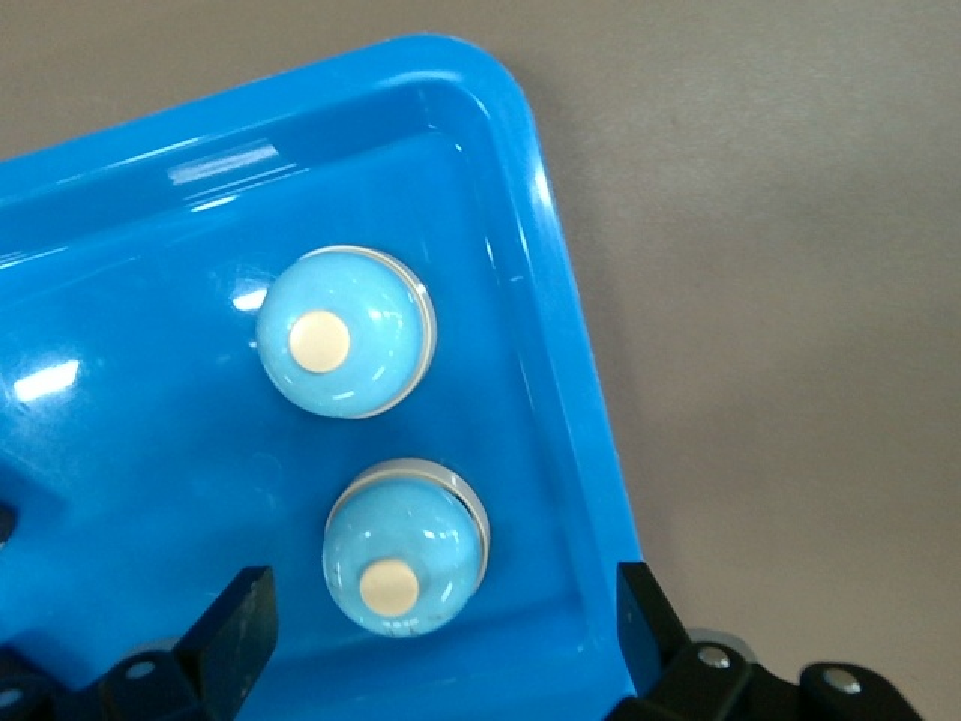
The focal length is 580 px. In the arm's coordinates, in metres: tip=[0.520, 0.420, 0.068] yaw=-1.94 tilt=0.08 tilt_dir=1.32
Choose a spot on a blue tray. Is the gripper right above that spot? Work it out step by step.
Blue tray: pixel (161, 472)
Going straight down, the gripper lands at: (463, 511)
Error right in the image ≈ -0.130 m
Error up in the image ≈ 0.006 m
Image right, in the arm's axes = (cos(yaw), sin(yaw)) = (cos(-1.94), sin(-1.94)) = (-0.361, -0.933)
Image up, in the arm's axes = (-sin(yaw), cos(yaw)) = (0.933, -0.361)
Move = error right × image right + error up × image up = -0.130 × (-0.361, -0.933) + 0.006 × (0.933, -0.361) = (0.053, 0.119) m
New position = tip + move = (0.520, 0.420) + (0.053, 0.119) = (0.573, 0.539) m
Distance to move = √(0.053² + 0.119²) = 0.130 m
Lined up (within 0.02 m)? 0.130 ≥ 0.02, so no
